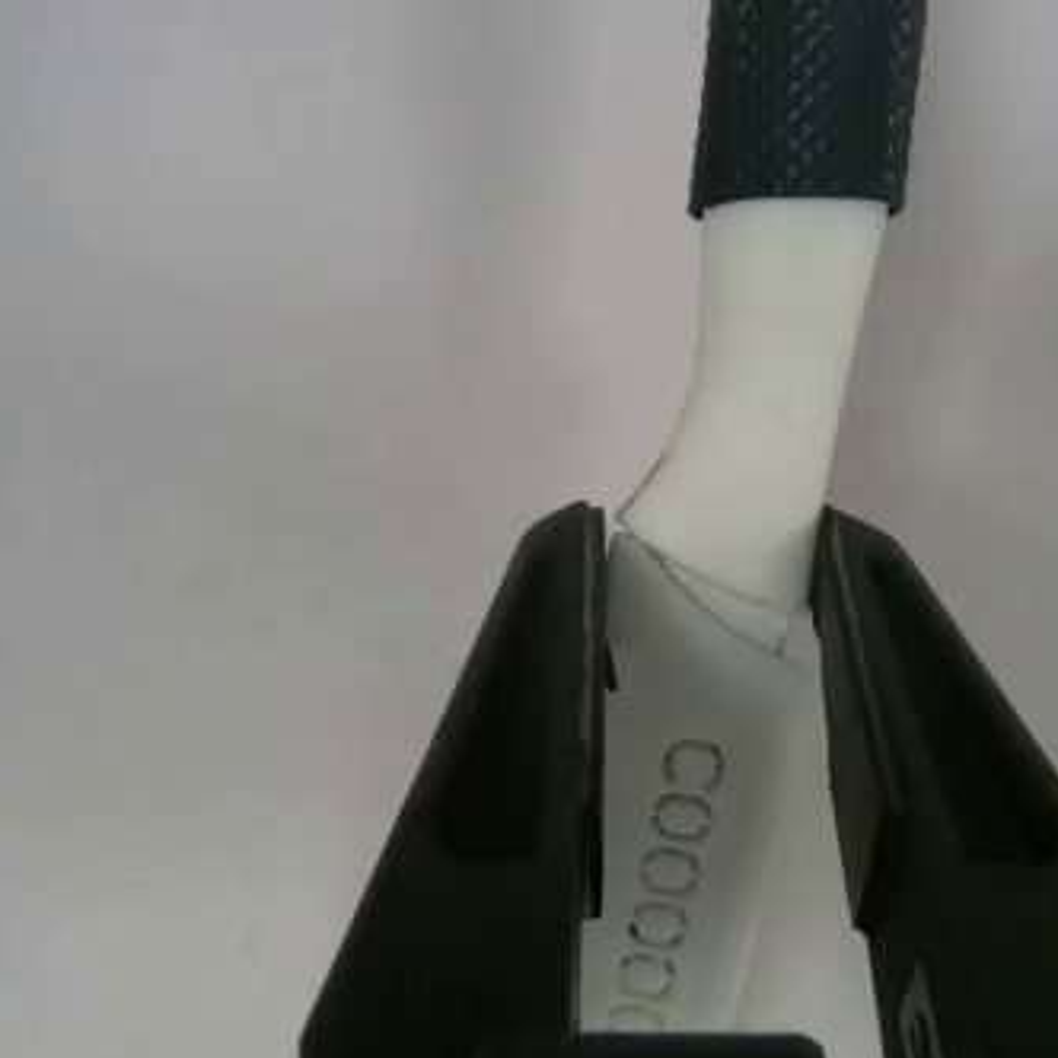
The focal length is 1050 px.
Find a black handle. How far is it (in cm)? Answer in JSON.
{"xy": [807, 109], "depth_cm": 10.6}
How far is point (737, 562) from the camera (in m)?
0.116
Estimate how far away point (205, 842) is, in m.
0.214
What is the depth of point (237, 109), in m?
0.219
